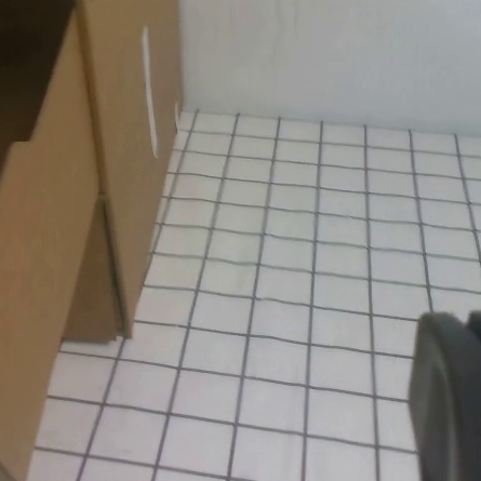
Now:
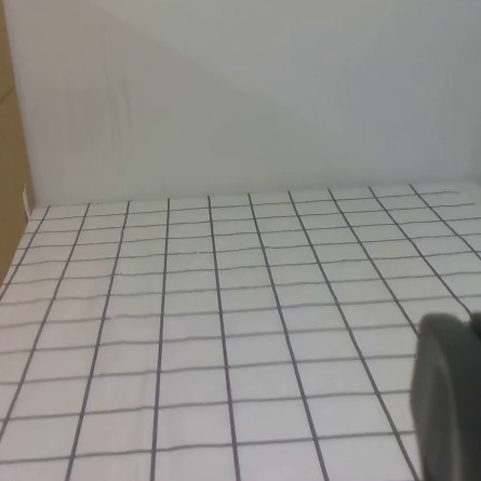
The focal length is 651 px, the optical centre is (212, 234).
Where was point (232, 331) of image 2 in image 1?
[382, 347]
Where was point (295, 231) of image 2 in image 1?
[458, 204]
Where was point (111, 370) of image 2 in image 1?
[262, 374]
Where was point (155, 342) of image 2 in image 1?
[303, 344]
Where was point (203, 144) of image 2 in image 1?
[374, 72]
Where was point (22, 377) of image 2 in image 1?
[179, 364]
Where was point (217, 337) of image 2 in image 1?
[366, 353]
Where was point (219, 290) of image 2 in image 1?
[371, 281]
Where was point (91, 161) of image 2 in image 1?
[247, 72]
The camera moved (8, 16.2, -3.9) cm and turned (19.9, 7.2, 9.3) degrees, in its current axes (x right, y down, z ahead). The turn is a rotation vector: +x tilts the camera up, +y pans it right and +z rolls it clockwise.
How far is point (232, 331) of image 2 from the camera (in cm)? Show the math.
Match in image 1: (382, 347)
Lens distortion: small
With the camera's turn undone = (382, 347) rotated by (-19.9, -7.2, -9.3) degrees = (349, 571)
Disparity in y = 571 - 331 = 240 px
Pixels from centre = 571 - 234 = 337 px
Depth = (focal length × move down - pixels from centre × move ahead) / disparity = (651 × 16.2 - 337 × (-3.9)) / 240 = (10546.2 - (-1314.3)) / 240 = 11860.5 / 240 = 49.4 cm
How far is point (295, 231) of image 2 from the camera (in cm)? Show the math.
Match in image 1: (458, 204)
Lens distortion: small
With the camera's turn undone = (458, 204) rotated by (-19.9, -7.2, -9.3) degrees = (385, 398)
Disparity in y = 398 - 231 = 167 px
Pixels from centre = 398 - 234 = 164 px
Depth = (focal length × move down - pixels from centre × move ahead) / disparity = (651 × 16.2 - 164 × (-3.9)) / 167 = (10546.2 - (-639.6)) / 167 = 11185.8 / 167 = 67.0 cm
